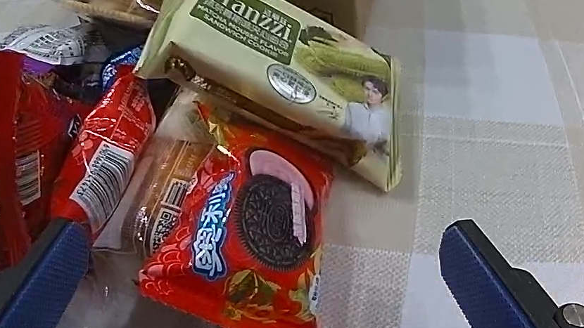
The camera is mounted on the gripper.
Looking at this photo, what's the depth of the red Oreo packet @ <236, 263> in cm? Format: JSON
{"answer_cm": 12.9}
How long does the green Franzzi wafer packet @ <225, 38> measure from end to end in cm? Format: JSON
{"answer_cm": 11.9}
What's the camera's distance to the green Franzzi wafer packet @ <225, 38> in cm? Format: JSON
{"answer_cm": 17.8}
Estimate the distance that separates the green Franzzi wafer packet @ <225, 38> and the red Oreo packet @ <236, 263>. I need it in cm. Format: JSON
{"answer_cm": 9.2}
